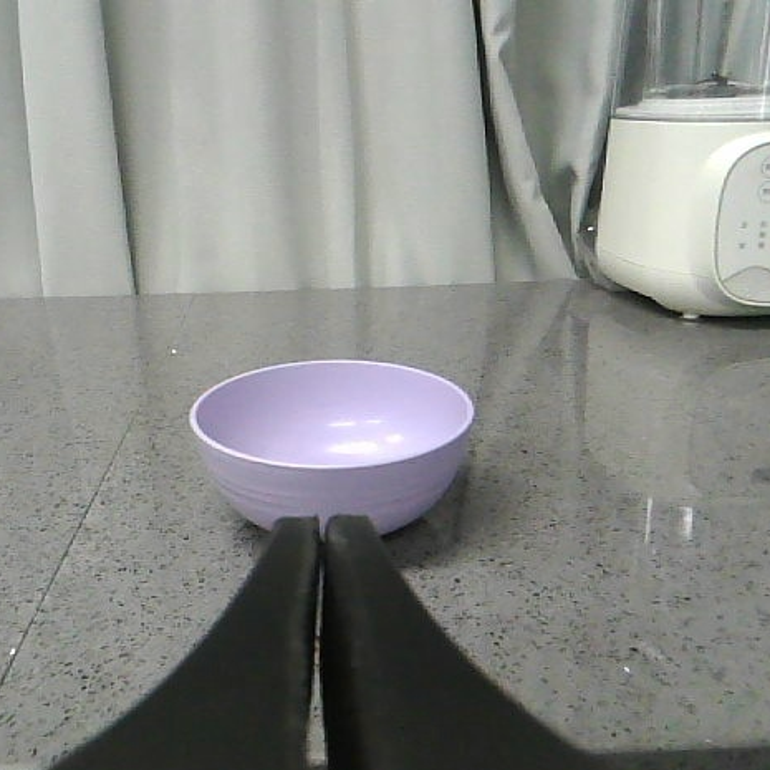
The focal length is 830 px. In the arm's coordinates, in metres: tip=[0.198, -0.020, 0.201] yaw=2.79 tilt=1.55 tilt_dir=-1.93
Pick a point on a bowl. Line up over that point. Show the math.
Bowl: at (322, 439)
Going straight down, the gripper lands: below the image
Error right in the image ≈ 0.007 m
Error up in the image ≈ 0.294 m
Image right, in the arm's axes = (cos(yaw), sin(yaw)) = (cos(2.79), sin(2.79)) = (-0.939, 0.344)
Image up, in the arm's axes = (-sin(yaw), cos(yaw)) = (-0.344, -0.939)
Move = error right × image right + error up × image up = 0.007 × (-0.939, 0.344) + 0.294 × (-0.344, -0.939) = (-0.108, -0.274) m
Target = tip + move = (0.198, -0.020) + (-0.108, -0.274) = (0.090, -0.294) m
Distance to move = √((-0.108)² + (-0.274)²) = 0.295 m
Lined up to begin with (within 0.02 m)? 0.295 ≥ 0.02, so no
